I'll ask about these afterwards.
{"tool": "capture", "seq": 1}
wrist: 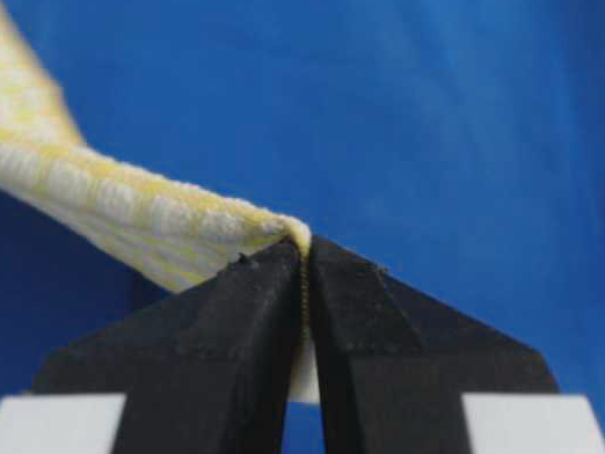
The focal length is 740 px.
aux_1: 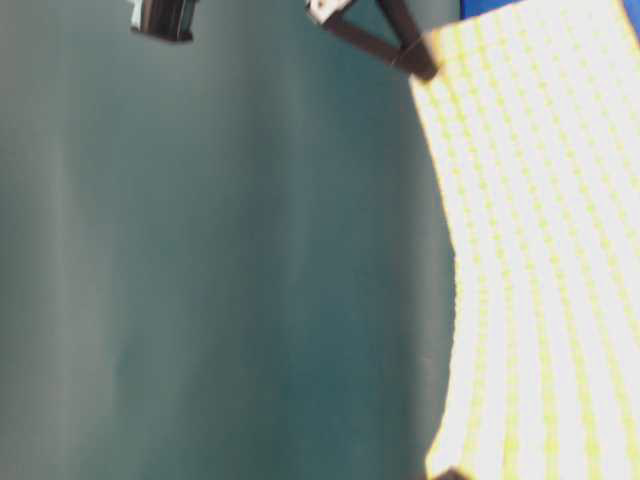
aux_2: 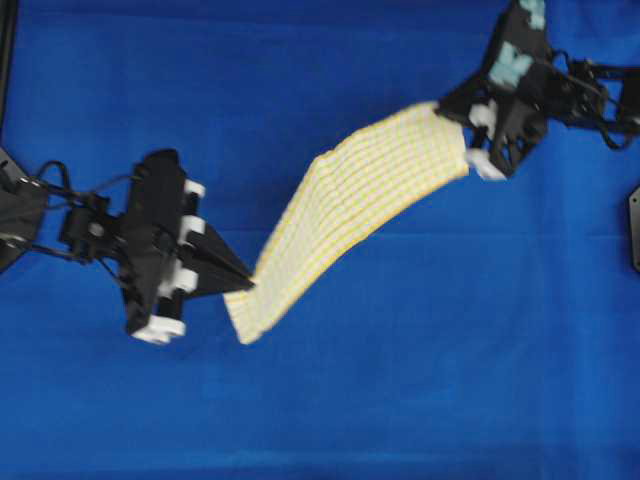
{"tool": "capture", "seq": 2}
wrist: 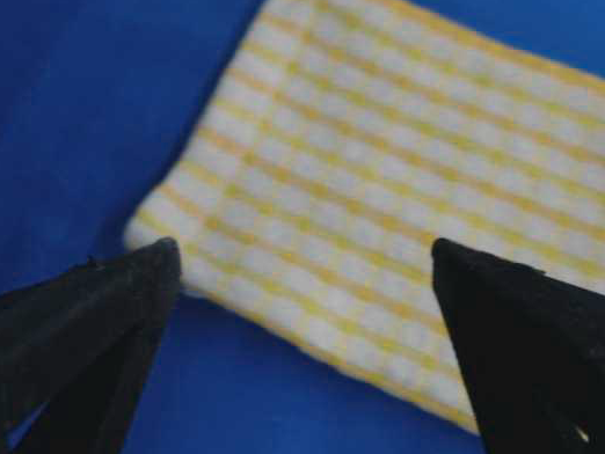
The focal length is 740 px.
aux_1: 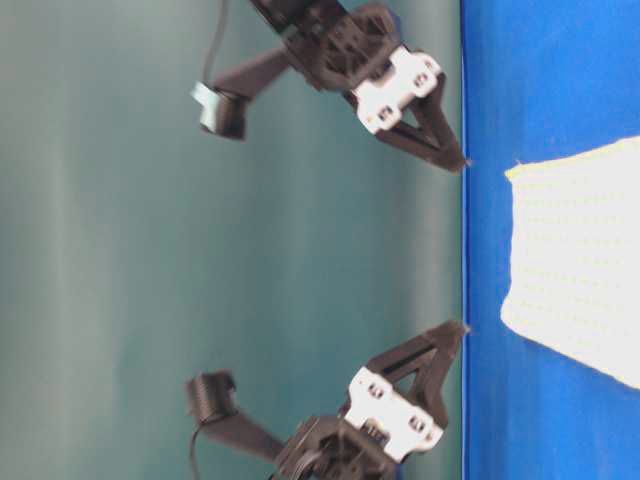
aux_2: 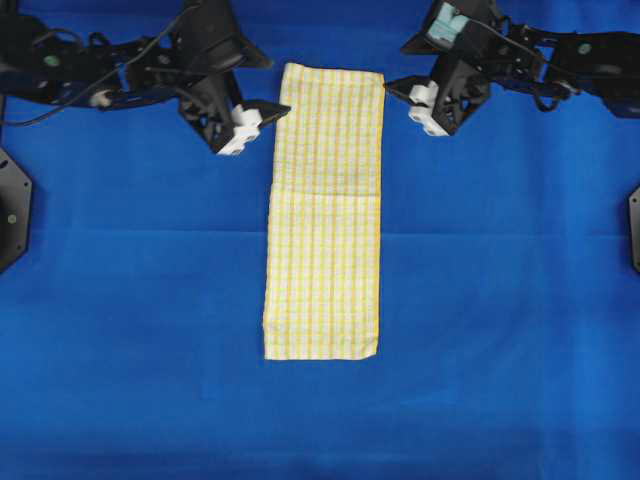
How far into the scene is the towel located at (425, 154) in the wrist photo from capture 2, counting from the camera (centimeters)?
The towel located at (425, 154) in the wrist photo from capture 2 is at a depth of 25.7 cm.
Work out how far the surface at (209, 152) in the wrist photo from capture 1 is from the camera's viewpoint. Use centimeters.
By my estimate, the surface at (209, 152) in the wrist photo from capture 1 is 32.1 cm from the camera.
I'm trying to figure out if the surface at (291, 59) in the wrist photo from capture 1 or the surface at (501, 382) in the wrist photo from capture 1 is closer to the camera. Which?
Weighing the surface at (291, 59) in the wrist photo from capture 1 against the surface at (501, 382) in the wrist photo from capture 1 for camera distance, the nearer is the surface at (501, 382) in the wrist photo from capture 1.
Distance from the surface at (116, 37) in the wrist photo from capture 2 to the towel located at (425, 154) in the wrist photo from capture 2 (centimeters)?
Between the towel located at (425, 154) in the wrist photo from capture 2 and the surface at (116, 37) in the wrist photo from capture 2, the distance is 12.2 cm.
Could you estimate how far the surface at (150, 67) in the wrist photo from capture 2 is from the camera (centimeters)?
Looking through the camera, the surface at (150, 67) in the wrist photo from capture 2 is about 26.9 cm away.
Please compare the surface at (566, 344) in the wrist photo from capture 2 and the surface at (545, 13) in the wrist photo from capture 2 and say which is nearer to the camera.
Of the two, the surface at (566, 344) in the wrist photo from capture 2 and the surface at (545, 13) in the wrist photo from capture 2, the one nearest the camera is the surface at (566, 344) in the wrist photo from capture 2.
